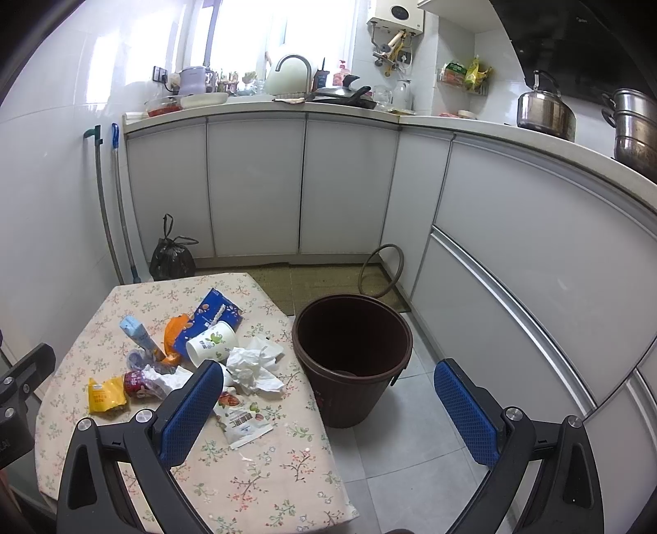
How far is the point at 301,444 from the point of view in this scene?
0.34 m

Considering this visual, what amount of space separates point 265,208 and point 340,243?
0.39 metres

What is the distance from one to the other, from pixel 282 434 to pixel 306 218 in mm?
905

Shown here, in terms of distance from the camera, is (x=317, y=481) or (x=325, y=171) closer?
(x=317, y=481)

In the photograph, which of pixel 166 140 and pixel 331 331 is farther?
pixel 166 140

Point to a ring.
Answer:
(380, 271)

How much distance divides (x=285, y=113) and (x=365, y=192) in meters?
0.48

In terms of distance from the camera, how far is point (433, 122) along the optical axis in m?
0.65

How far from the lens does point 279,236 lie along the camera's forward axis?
1.10 meters

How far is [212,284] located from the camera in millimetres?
645

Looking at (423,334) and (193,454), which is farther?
(423,334)

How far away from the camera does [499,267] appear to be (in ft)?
1.64

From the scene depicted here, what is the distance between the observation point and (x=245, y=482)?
273 millimetres

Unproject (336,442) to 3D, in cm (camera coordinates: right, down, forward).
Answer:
(1.7, 39.7, 56.9)

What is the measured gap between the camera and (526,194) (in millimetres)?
392

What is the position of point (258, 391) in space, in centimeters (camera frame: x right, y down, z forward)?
(-12.7, 18.1, 40.8)

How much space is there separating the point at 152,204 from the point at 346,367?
3.398 ft

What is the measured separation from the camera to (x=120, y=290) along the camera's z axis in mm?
555
